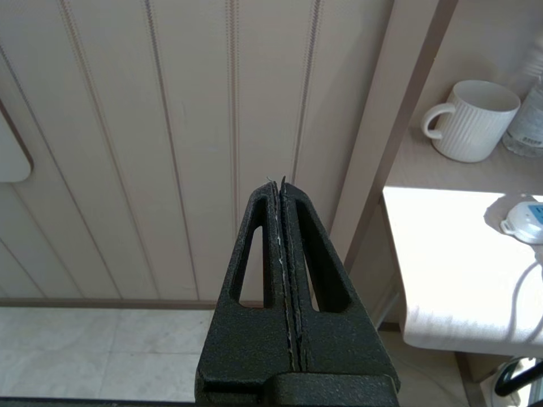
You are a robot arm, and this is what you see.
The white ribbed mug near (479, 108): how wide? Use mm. 89 mm
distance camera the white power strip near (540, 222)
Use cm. That's 44.1 cm.
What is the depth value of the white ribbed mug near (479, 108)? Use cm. That's 48.7 cm.
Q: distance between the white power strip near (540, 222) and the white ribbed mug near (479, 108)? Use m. It's about 0.163 m.
